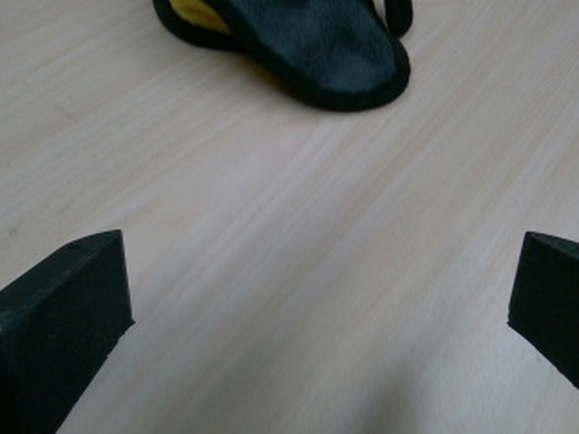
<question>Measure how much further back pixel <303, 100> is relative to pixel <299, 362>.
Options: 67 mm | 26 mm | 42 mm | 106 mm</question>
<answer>67 mm</answer>
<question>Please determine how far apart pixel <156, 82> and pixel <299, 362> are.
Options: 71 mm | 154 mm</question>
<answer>154 mm</answer>
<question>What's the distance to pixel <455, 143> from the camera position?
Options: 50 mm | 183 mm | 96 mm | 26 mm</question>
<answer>183 mm</answer>
